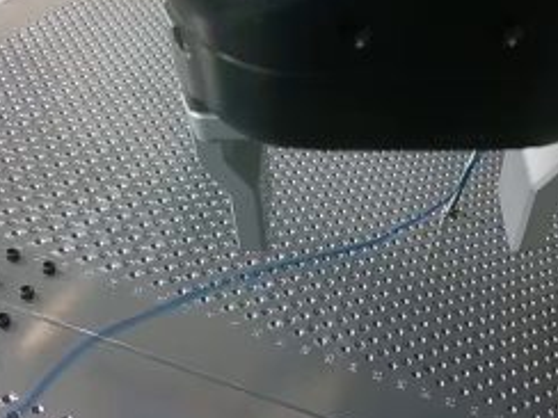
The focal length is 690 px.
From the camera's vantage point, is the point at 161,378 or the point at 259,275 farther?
the point at 259,275

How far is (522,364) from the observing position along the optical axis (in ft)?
1.905

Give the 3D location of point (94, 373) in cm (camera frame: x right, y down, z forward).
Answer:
(-12.5, 11.3, 48.7)

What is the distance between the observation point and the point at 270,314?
56.7 cm

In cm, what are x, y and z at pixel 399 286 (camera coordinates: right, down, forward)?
(10.9, 7.1, 62.6)

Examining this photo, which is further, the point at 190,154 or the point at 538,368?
the point at 190,154

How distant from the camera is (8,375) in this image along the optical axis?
47.3 cm

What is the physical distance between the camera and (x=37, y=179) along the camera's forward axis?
0.638 meters

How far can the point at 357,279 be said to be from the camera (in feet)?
2.040

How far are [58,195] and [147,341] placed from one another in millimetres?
181

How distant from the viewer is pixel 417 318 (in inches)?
23.53

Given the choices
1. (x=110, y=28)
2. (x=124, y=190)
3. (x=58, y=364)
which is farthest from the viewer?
(x=110, y=28)

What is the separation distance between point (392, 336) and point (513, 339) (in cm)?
11.8

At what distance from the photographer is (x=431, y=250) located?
2.231 feet

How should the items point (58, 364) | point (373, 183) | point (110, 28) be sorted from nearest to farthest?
point (58, 364), point (373, 183), point (110, 28)

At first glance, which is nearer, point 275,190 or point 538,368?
point 538,368

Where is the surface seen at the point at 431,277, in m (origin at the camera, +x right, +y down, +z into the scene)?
(0.144, 0.065, 0.648)

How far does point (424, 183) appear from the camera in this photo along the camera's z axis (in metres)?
0.775

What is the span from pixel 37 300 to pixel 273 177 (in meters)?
0.275

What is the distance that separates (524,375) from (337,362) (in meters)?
0.165

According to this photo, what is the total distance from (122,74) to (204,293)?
0.355 m

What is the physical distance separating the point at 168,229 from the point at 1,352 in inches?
7.07

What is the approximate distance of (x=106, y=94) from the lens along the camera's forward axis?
774 mm
